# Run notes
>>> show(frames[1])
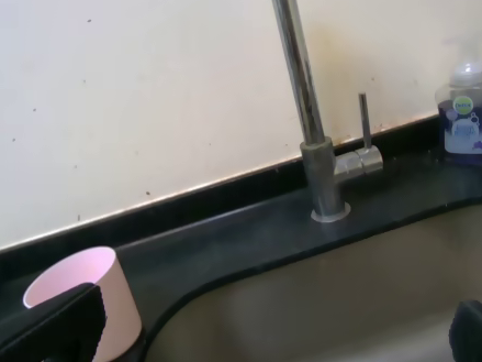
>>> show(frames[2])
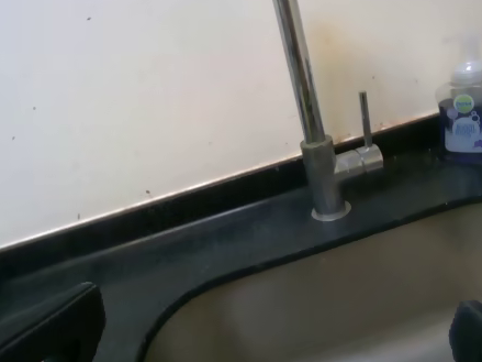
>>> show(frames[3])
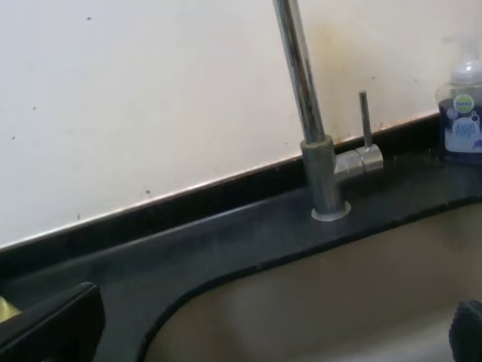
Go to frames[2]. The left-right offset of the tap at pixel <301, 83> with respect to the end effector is 0.8 inches right.
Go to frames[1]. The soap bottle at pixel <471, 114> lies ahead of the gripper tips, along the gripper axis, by 14.3 inches.
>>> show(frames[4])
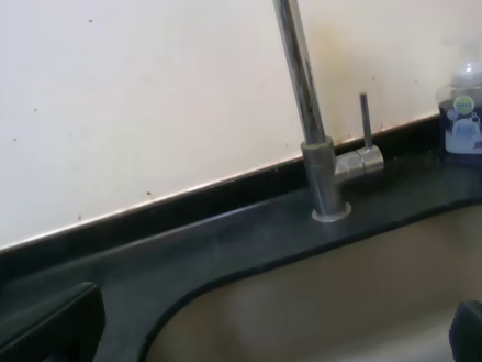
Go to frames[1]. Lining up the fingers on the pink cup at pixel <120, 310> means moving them 5.5 inches left and 6.7 inches down.
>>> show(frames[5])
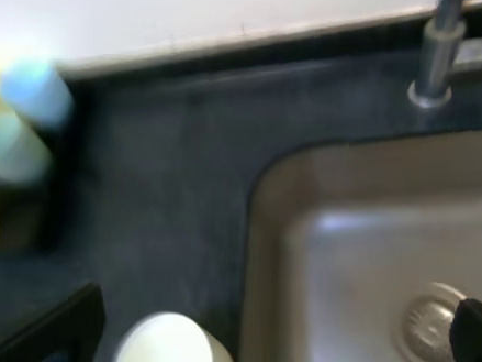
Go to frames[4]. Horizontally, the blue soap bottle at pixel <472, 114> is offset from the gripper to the right.
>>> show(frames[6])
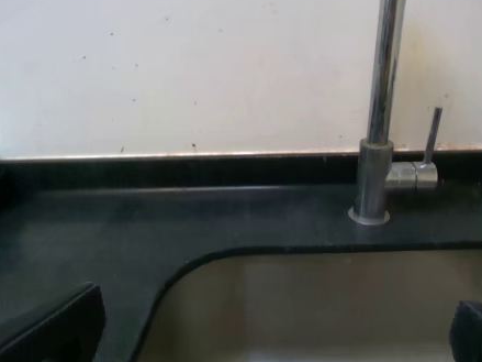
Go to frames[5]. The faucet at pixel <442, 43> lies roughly 13.5 inches from the fingertips.
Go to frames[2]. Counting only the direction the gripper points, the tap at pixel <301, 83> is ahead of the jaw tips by 11.9 inches.
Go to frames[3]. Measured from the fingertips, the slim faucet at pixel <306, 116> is 12.0 inches away.
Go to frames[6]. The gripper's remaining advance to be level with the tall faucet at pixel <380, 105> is 11.5 inches.
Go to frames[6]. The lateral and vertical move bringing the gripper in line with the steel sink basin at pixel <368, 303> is 3.9 inches right and 9.2 inches down.
